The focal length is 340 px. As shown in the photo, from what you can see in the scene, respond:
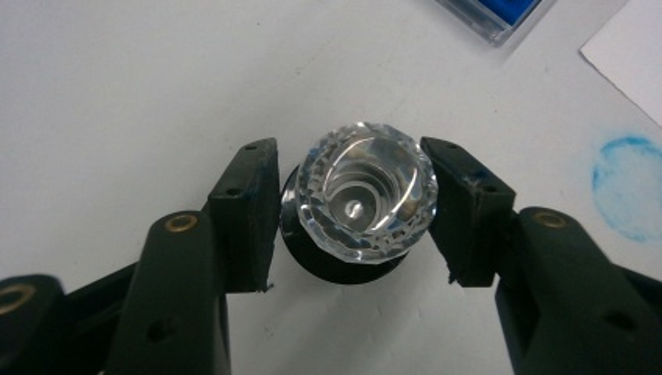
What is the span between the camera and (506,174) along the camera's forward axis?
15.5cm

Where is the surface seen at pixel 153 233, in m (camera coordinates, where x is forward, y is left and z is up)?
(0.072, 0.038, -0.010)

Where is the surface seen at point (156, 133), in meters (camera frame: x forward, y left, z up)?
(0.151, 0.078, 0.024)

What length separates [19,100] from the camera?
0.151 m

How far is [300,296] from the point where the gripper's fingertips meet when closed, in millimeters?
62

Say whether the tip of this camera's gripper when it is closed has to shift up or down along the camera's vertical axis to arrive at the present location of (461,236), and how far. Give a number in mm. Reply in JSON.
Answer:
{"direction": "down", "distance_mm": 17}

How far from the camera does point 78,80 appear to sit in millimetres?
154

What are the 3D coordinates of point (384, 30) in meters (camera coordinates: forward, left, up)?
(0.165, -0.026, 0.077)

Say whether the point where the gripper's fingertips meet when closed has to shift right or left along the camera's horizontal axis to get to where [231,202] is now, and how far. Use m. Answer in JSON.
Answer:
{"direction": "left", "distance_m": 0.027}

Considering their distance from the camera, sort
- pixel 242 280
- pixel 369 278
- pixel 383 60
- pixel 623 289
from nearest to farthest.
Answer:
1. pixel 623 289
2. pixel 242 280
3. pixel 369 278
4. pixel 383 60

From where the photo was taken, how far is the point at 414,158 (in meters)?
0.083

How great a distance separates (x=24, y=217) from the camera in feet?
0.464

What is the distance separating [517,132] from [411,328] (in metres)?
0.102

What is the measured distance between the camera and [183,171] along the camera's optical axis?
14.8cm

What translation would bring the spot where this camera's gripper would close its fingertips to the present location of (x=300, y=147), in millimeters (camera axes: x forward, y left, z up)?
(45, 19, 13)

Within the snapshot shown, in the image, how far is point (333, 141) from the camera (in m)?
0.081

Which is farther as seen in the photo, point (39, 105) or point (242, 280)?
point (39, 105)

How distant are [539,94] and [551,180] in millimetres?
42

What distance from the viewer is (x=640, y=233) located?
0.500ft

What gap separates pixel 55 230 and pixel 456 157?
16.0 cm

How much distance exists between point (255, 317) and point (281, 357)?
19mm

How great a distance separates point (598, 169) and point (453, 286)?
90mm

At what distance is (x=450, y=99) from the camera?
0.160 meters

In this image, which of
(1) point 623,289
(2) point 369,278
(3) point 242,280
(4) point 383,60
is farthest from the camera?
(4) point 383,60

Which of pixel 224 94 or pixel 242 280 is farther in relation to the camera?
pixel 224 94

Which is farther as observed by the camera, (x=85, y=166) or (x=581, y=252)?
(x=85, y=166)

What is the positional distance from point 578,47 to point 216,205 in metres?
0.191
